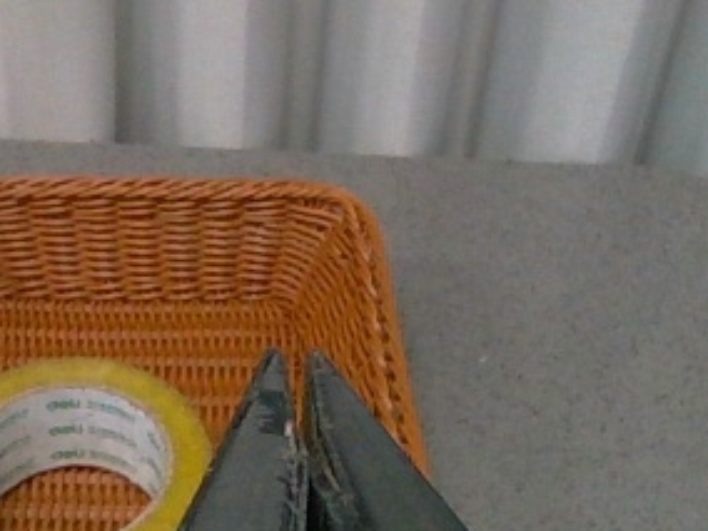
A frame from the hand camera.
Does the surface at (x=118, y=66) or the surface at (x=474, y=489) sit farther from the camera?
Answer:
The surface at (x=118, y=66).
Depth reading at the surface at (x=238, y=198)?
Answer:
51.6 cm.
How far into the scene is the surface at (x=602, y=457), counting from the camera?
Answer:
49.4 cm.
